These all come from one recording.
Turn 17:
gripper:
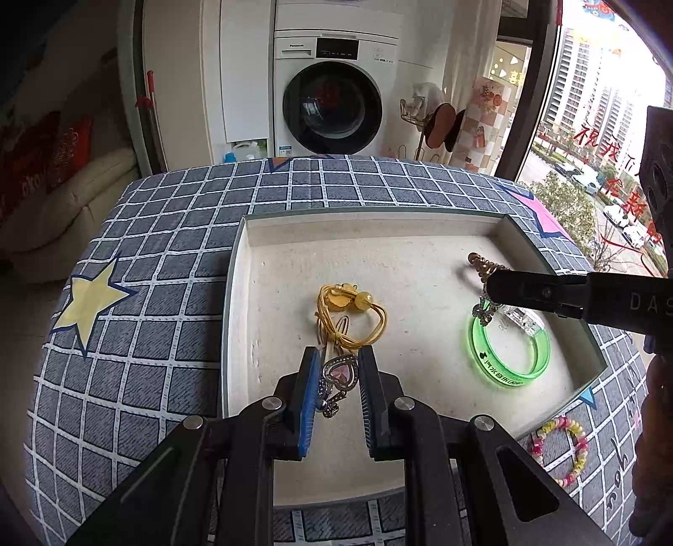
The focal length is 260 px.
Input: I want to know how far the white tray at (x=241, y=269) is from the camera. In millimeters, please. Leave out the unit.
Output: 188
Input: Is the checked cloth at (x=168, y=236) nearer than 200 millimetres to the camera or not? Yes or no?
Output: no
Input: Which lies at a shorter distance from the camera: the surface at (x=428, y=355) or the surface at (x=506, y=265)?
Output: surface at (x=428, y=355)
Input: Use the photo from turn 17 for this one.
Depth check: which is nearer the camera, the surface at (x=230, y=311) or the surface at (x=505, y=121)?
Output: surface at (x=230, y=311)
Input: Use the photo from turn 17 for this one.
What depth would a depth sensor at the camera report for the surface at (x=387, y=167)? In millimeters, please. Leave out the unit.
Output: 364
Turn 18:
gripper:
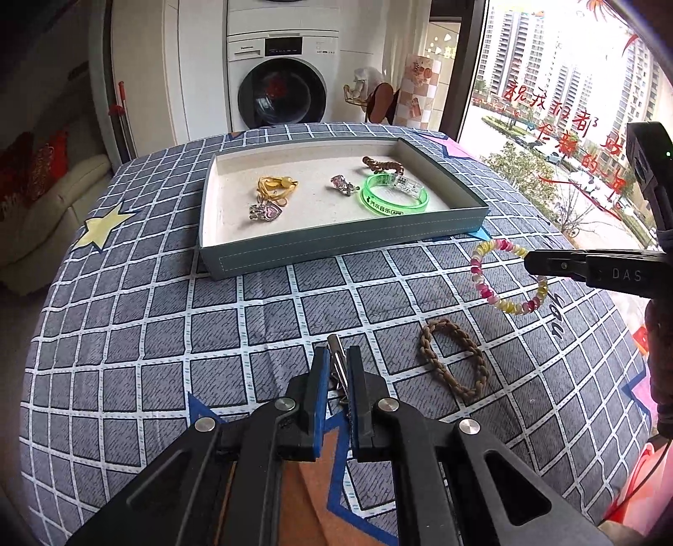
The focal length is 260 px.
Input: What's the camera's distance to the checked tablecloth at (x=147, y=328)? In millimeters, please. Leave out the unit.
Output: 163
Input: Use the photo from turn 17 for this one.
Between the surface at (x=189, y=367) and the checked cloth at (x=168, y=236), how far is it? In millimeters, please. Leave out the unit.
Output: 167
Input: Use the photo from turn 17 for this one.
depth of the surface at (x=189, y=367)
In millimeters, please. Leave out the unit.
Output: 153
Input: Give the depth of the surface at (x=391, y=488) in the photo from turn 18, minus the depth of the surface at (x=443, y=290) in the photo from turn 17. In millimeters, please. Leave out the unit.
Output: -97
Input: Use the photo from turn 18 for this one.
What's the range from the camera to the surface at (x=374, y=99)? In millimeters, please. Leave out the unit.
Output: 1054
